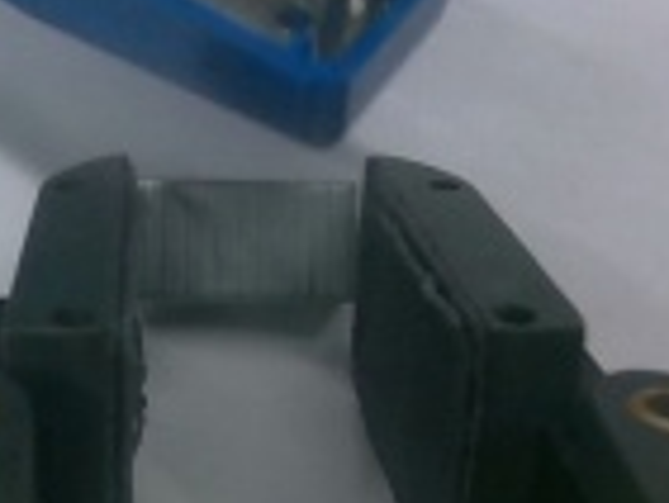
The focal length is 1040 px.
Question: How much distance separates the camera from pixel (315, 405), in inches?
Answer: around 4.3 in

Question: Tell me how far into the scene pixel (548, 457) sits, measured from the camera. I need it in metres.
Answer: around 0.073 m

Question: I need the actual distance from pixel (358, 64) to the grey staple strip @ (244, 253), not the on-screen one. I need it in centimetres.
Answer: around 2.0 cm

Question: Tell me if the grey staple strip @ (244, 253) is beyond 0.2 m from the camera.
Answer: no

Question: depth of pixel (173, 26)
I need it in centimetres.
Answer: around 9.3 cm

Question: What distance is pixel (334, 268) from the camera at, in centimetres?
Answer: around 9.7 cm

